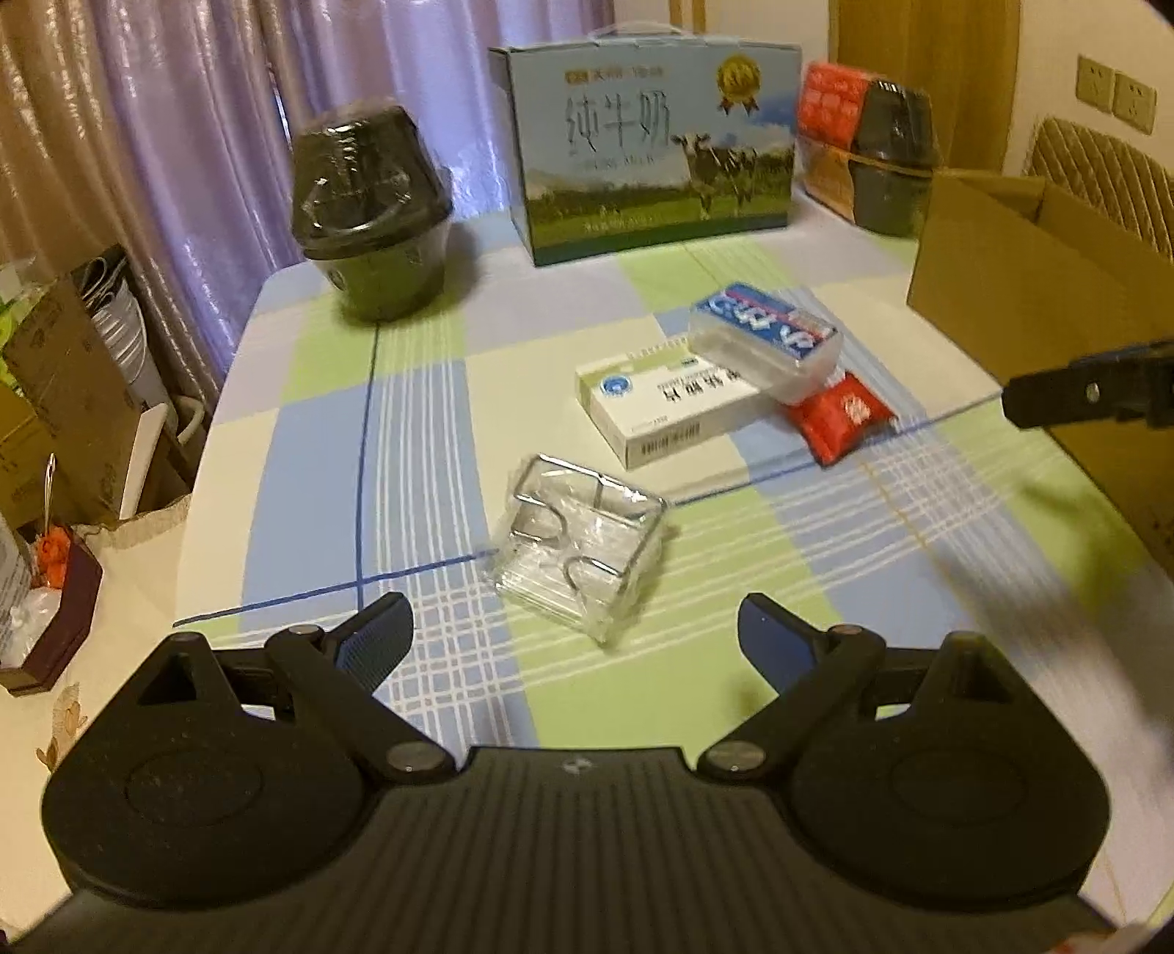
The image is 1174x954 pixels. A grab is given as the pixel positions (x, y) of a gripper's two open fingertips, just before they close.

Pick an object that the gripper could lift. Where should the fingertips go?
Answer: [[498, 510], [666, 563]]

